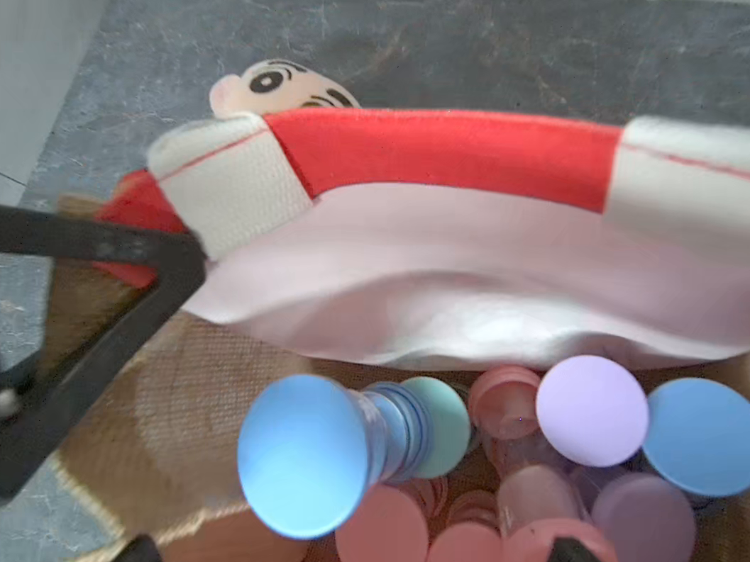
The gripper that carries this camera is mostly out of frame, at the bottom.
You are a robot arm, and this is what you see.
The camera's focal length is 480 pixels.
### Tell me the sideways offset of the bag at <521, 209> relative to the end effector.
1.7 in right.

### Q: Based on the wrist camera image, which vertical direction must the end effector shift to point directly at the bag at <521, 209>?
Up.

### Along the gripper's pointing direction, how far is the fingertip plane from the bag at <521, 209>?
Approximately 2.6 in.

